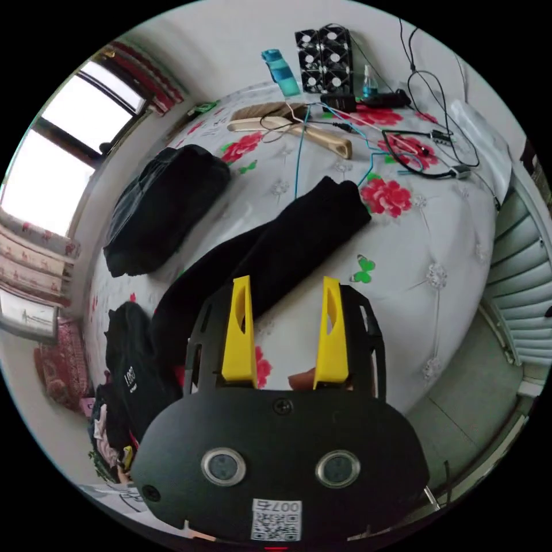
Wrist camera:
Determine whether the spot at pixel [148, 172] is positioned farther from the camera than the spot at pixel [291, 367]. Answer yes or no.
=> Yes.
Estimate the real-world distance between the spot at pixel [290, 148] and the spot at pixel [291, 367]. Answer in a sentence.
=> The distance separating the spot at pixel [290, 148] and the spot at pixel [291, 367] is roughly 481 mm.
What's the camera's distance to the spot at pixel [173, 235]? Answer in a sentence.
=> From the viewpoint of this photo, the spot at pixel [173, 235] is 356 mm away.
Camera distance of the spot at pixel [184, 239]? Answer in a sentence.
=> The camera is separated from the spot at pixel [184, 239] by 378 mm.
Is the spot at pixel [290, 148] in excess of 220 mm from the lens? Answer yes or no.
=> Yes.
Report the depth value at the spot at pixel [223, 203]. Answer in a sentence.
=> The distance from the camera to the spot at pixel [223, 203] is 359 mm.
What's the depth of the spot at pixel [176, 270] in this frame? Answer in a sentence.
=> The spot at pixel [176, 270] appears at a camera distance of 361 mm.
